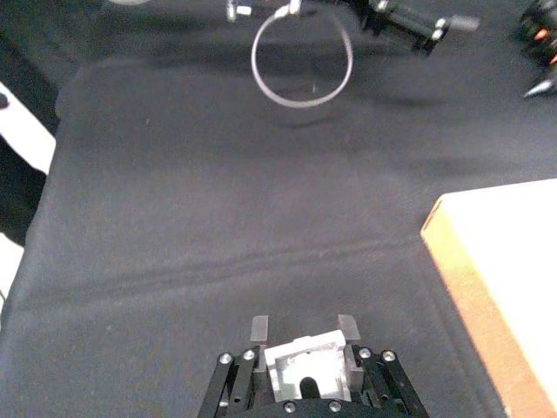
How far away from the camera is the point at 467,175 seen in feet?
0.910

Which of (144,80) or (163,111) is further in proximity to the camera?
(144,80)

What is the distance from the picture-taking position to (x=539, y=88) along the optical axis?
0.328 m

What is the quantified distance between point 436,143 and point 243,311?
0.720 feet

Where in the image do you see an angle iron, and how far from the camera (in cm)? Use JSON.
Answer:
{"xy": [306, 368], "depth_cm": 14.5}

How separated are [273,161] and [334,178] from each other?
5.2cm

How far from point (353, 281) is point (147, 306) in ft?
0.427

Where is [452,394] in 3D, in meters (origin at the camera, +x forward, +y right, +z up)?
(0.182, 0.094, -0.099)

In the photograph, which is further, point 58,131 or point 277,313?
point 58,131

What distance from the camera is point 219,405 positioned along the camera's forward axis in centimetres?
11.6

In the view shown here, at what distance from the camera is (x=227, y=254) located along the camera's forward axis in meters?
0.232

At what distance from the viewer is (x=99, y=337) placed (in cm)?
19.9

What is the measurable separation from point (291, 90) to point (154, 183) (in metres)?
0.164

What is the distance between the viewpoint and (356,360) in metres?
0.136

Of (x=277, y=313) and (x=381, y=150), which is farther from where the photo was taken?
(x=381, y=150)

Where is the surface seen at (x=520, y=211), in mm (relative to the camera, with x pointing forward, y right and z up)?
(242, 173, -1)

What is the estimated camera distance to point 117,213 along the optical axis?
252 millimetres

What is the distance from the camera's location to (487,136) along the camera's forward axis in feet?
1.000
